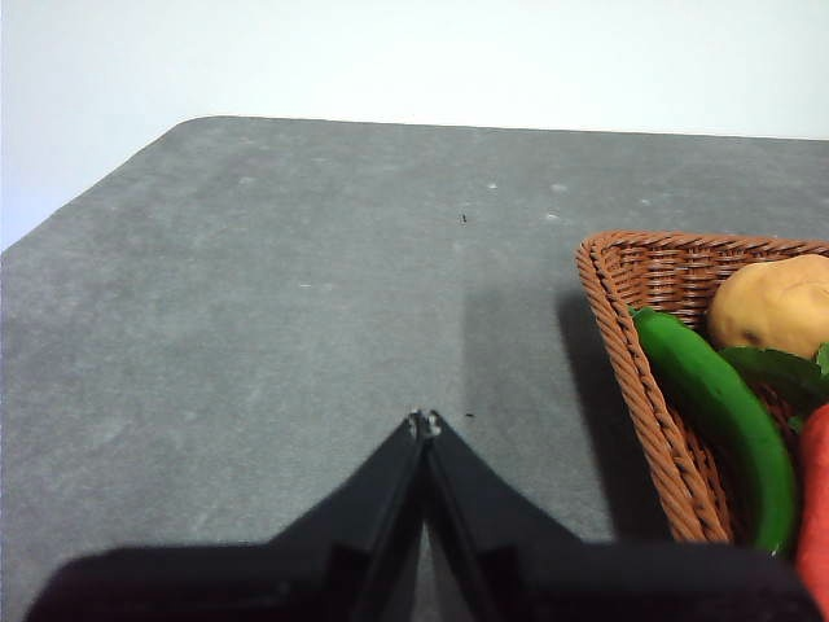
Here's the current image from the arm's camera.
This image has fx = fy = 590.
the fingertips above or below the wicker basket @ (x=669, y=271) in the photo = below
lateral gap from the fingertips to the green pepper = right: 0.13 meters
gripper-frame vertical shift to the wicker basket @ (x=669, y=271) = down: 0.03 meters
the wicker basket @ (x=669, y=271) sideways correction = right: 0.15 meters
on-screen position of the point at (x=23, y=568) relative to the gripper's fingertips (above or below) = below
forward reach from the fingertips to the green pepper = 0.11 meters
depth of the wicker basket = 0.35 meters
